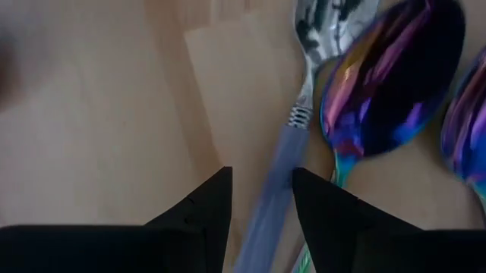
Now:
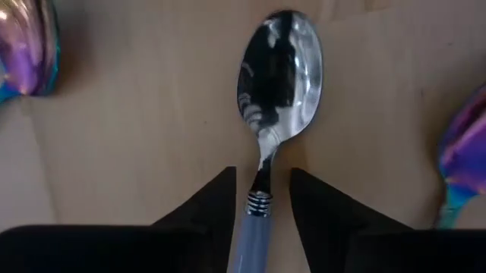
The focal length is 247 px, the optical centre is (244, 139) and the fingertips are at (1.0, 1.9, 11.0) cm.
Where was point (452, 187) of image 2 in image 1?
[339, 156]
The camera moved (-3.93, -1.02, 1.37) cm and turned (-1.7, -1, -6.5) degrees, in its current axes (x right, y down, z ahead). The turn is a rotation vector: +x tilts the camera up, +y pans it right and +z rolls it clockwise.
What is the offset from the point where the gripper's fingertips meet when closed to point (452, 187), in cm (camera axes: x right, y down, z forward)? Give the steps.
Match in image 1: (339, 156)
Lens distortion: small
Corrected for the turn = (339, 156) rotated by (1.7, 1, 6.5) degrees = (342, 160)
Shift in x = 342 − 452 = -110 px
Pixels from centre = 342 − 244 = 98 px
Depth = (focal length × move right − pixels from centre × move ahead) / shift = (247 × (-3.93) − 98 × 1.37) / (-110) = (-970.71 − 134.26) / (-110) = -1104.97 / (-110) = 10.0 cm
Right of the camera ≈ 8.6 cm
Down from the camera ≈ 2.0 cm
Offset = (right, down, depth) − fingertips = (8.6, 2.0, 10.0) − (1.0, 1.9, 11.0) = (7.6, 0.1, -1.0) cm
Between the fingers? no
